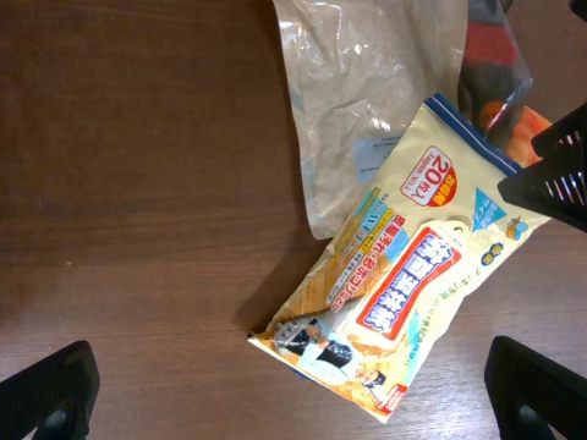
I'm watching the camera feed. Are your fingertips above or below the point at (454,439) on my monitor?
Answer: above
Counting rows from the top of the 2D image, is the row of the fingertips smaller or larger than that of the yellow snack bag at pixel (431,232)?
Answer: larger
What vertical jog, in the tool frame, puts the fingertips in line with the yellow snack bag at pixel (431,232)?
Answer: down: 5.6 centimetres
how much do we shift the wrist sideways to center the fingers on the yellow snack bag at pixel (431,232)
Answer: right: 9.4 centimetres
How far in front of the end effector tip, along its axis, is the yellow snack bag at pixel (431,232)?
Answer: roughly 17.2 centimetres
